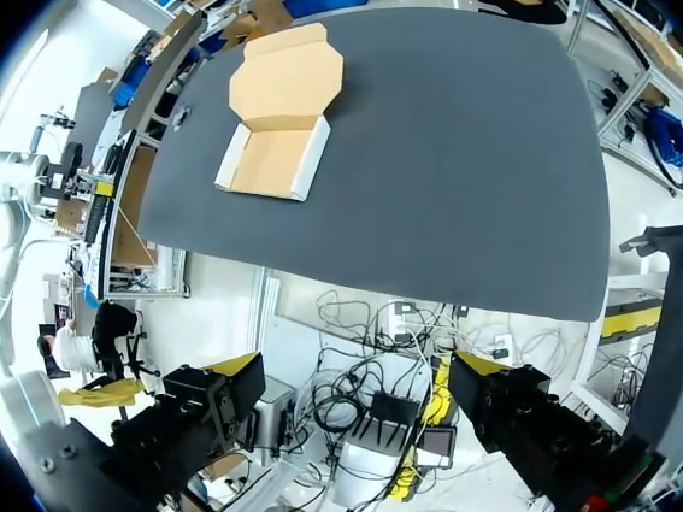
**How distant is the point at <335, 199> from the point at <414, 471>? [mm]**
~1302 mm

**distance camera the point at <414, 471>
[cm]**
~88.1 cm

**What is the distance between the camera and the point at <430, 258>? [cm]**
~33.1 cm

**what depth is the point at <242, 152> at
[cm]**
~47.6 cm

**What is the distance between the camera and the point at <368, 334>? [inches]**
~41.7 in

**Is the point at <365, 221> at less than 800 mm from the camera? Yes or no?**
yes

